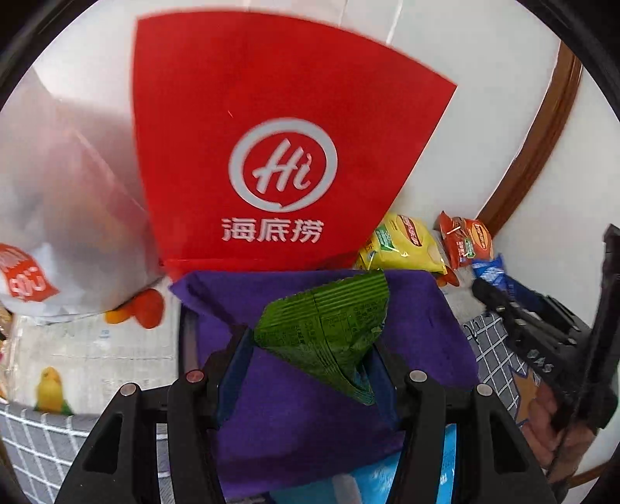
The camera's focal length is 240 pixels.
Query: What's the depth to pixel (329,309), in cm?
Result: Around 8.8 cm.
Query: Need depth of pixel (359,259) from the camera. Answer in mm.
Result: Around 328 mm.
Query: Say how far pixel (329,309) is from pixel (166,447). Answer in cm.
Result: Around 20.2 cm.
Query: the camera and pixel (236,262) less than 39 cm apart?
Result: Yes.
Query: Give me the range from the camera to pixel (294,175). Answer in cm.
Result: Around 17.7 cm.
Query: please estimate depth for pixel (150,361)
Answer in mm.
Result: Around 192 mm.
